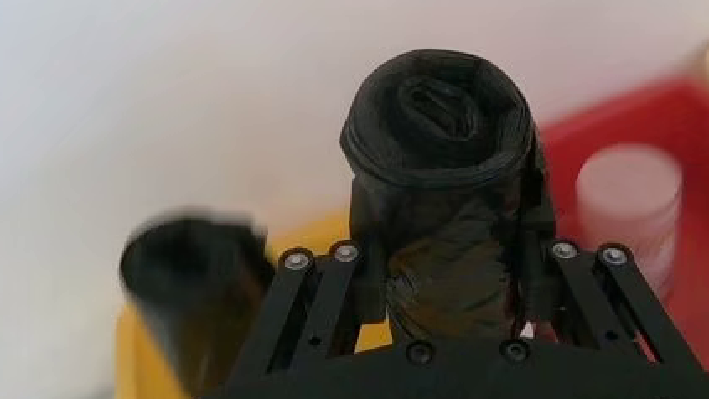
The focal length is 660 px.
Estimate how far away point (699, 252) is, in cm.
39.5
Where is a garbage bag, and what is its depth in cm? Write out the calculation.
Position in the image: (441, 148)
Edges: (352, 197), (525, 191)
Size in pixels = √((525 - 352)² + (197 - 191)²) = 173 px
Real size ≈ 4.2 cm
Distance from the camera = focal length × real size / size in pixels = 660 × 4.2 / 173 = 16.0 cm
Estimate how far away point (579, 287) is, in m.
0.15
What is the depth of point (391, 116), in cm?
15.5
